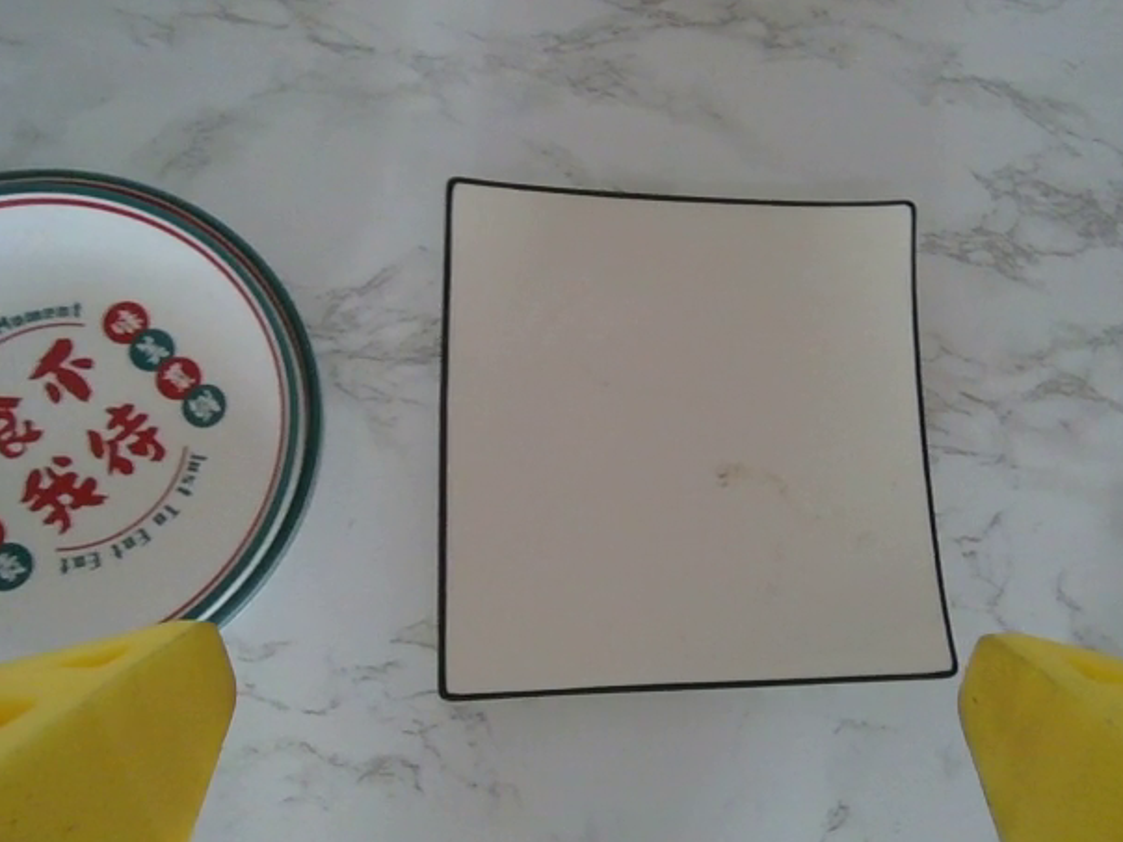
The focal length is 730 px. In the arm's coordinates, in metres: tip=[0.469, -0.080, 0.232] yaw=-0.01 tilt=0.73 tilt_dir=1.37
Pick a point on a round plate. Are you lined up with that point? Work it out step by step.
Round plate: pixel (160, 396)
Where the gripper would land if lowered vertically: (512, 612)
Offset right in the image ≈ -0.136 m
Offset up in the image ≈ 0.078 m
Image right, in the arm's axes = (cos(yaw), sin(yaw)) = (cos(-0.01), sin(-0.01)) = (1.000, -0.010)
Image up, in the arm's axes = (-sin(yaw), cos(yaw)) = (0.010, 1.000)
Move = offset right * image right + offset up * image up = -0.136 * (1.000, -0.010) + 0.078 * (0.010, 1.000) = (-0.135, 0.079) m
Goal = tip + move = (0.469, -0.080) + (-0.135, 0.079) = (0.334, -0.001) m
Length of the move = sqrt((-0.135)^2 + 0.079^2) = 0.156 m
Lined up (within 0.02 m)? 0.156 >= 0.02, so no
